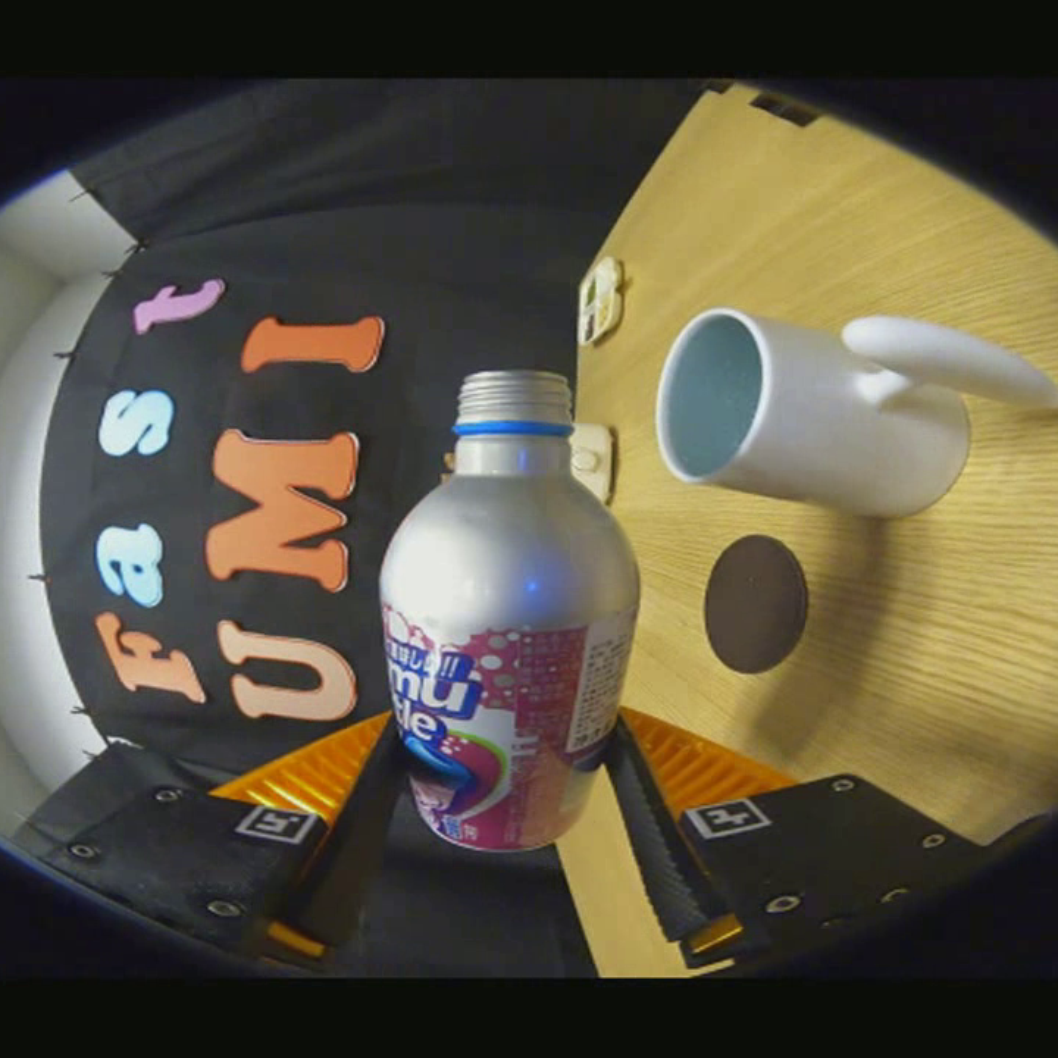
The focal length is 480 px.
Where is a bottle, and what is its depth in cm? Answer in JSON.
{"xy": [512, 575], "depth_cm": 9.4}
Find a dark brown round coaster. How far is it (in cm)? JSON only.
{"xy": [753, 589], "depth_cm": 20.4}
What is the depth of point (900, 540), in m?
0.11
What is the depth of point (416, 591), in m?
0.10
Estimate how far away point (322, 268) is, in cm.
64.8
